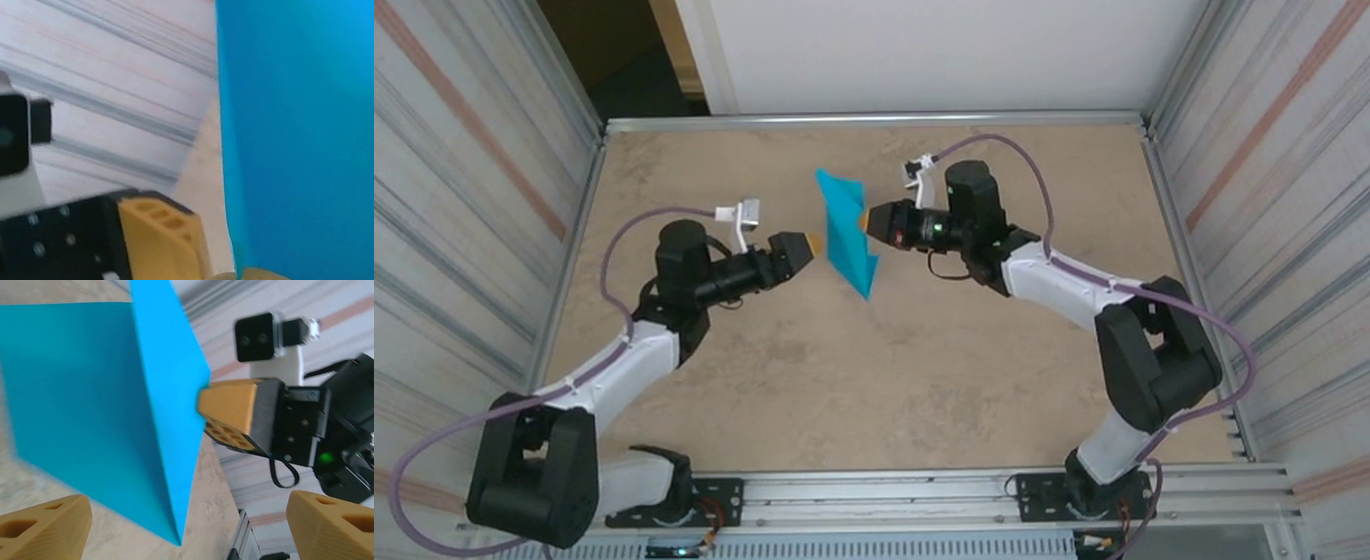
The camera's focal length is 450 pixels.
Not the pixel distance, the real one: how far is the point at (42,34) from the paper at (356,110)?
A. 83.1 centimetres
B. 58.5 centimetres
Answer:
B. 58.5 centimetres
Not the pixel distance, the real one: how far is the point at (79,254) from the point at (354,94)?
A. 8.7 centimetres
B. 18.1 centimetres
Answer:
B. 18.1 centimetres
Not the pixel distance, the real one: how far is the point at (372,167) from the point at (291,245)?
A. 1.6 centimetres
B. 0.9 centimetres
C. 2.7 centimetres
Answer:
C. 2.7 centimetres
